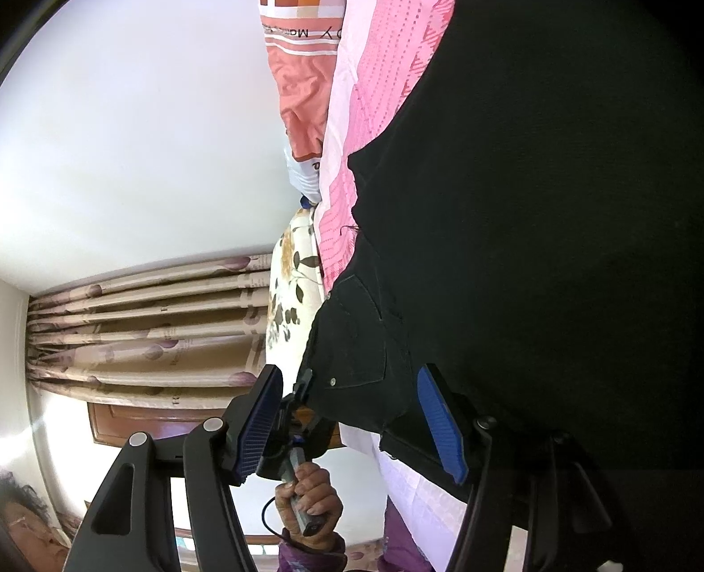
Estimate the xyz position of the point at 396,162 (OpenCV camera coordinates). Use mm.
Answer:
(26, -72, 147)

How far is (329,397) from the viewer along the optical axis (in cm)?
33.4

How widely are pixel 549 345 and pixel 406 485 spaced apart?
191mm

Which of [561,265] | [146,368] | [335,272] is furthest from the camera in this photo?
[146,368]

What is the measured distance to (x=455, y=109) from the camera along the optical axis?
0.094 metres

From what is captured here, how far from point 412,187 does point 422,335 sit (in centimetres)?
8.6

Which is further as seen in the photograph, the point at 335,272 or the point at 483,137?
the point at 335,272

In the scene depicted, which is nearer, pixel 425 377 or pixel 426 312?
pixel 425 377

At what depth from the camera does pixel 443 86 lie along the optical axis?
0.320 ft

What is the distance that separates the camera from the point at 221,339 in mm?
1153

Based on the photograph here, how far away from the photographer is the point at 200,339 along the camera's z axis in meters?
1.129

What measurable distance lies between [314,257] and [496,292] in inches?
27.20

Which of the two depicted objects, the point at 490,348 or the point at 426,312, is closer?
the point at 490,348

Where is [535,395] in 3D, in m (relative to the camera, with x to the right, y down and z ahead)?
(0.066, 0.038, 0.076)

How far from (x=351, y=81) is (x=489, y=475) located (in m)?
0.393

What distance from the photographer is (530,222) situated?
7.3cm

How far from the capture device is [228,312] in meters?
1.147

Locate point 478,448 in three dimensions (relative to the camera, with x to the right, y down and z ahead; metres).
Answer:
(0.038, 0.048, 0.065)

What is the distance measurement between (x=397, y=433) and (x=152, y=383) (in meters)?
1.336

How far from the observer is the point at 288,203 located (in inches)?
38.79

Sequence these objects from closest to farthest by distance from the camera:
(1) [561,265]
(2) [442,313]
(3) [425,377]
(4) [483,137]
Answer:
(1) [561,265] → (4) [483,137] → (3) [425,377] → (2) [442,313]

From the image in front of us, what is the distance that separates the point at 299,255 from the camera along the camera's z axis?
76.7 centimetres

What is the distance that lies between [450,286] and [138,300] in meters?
1.459
